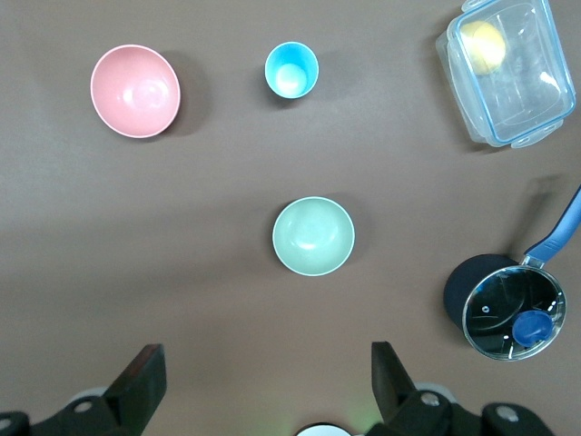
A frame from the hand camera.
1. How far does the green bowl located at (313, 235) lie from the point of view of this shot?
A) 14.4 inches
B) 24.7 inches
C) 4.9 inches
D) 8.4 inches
B
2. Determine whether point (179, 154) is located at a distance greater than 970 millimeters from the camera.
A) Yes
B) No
B
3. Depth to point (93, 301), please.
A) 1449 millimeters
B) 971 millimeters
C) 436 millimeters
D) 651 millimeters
D
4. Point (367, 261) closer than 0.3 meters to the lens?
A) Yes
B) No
B
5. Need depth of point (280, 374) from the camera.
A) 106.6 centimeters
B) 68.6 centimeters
B
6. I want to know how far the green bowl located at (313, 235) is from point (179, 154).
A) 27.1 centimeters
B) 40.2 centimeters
A
